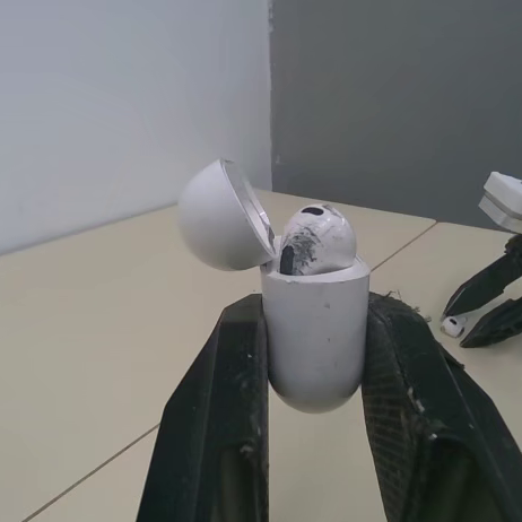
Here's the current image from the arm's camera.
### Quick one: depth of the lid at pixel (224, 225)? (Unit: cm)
The camera is 7.3 centimeters from the lid at pixel (224, 225).

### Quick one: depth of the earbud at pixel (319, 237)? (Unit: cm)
The camera is 7.6 centimeters from the earbud at pixel (319, 237).

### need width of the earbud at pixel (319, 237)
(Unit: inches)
Somewhere near 0.5 inches.

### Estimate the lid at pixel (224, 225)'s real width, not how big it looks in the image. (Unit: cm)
I'd estimate 1.4 centimeters.

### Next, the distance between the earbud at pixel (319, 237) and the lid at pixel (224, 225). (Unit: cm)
They're about 1.6 centimeters apart.

